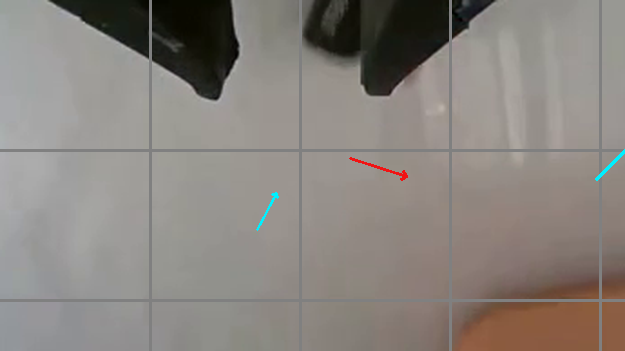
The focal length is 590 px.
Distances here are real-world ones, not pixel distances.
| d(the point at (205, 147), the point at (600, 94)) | 11 cm |
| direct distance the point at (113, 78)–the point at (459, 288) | 13 cm |
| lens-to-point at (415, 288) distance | 19 cm |
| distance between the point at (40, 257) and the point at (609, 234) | 18 cm |
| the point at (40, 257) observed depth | 17 cm |
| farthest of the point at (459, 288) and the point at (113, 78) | the point at (459, 288) |
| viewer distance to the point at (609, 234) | 19 cm |
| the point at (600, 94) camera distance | 16 cm |
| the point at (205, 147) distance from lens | 16 cm |
